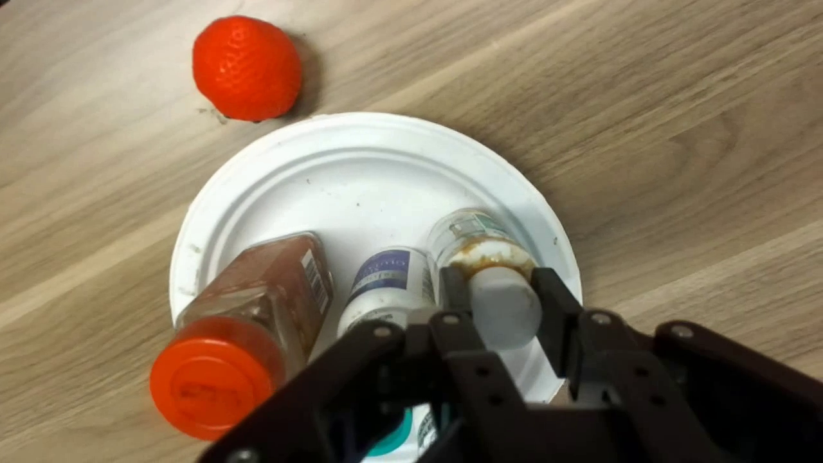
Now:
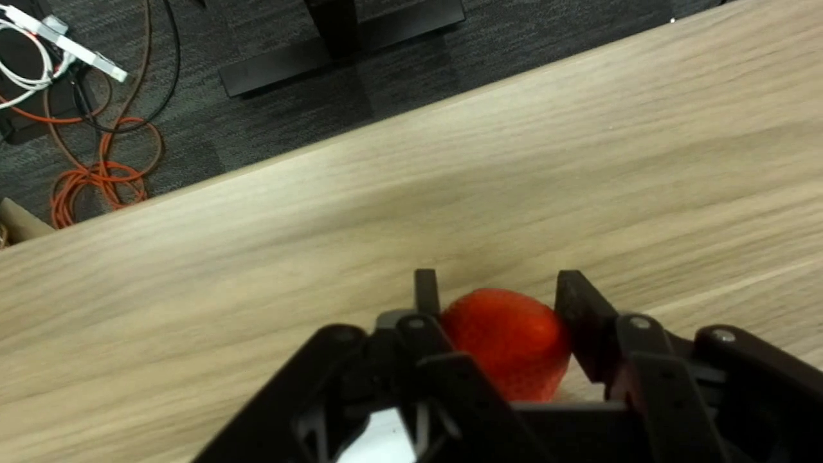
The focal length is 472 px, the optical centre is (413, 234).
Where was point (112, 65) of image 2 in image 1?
out of view
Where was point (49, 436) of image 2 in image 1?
[26, 220]
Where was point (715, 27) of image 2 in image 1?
out of view
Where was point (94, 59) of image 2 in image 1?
out of view
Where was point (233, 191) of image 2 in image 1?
out of view
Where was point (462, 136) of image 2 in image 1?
out of view
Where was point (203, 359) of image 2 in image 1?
[126, 134]
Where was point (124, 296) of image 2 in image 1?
[42, 83]
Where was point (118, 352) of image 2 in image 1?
[55, 138]
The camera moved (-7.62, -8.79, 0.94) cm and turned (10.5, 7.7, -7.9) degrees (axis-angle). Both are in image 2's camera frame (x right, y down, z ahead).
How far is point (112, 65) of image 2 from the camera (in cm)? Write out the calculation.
In image 1: out of view, so can't triangulate
Depth ≈ 116.1 cm
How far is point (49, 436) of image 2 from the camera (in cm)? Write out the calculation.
In image 1: (26, 220)
Lens distortion: small
Corrected for the turn = (26, 220) rotated by (-10.5, -7.7, 7.9) degrees = (-94, 245)
Parallax in y = 245 − 436 = -191 px
Pixels from centre = 245 − 234 = 11 px
Depth = (focal length × move down − pixels from centre × move ahead) / parallax = (472 × (-8.79) − 11 × 0.94) / (-191) = (-4148.88 − 10.34) / (-191) = -4159.22 / (-191) = 21.8 cm
